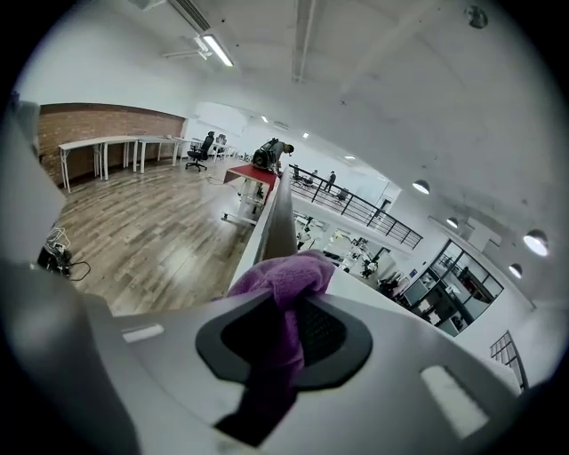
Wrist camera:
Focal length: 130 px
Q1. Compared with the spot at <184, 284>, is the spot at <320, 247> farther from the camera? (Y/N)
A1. Y

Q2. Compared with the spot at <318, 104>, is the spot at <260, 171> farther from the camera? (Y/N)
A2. N

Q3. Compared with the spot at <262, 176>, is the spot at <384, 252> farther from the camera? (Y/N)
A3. Y

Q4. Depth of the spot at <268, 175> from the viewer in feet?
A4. 7.2

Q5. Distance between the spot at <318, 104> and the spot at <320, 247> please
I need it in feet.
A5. 16.4

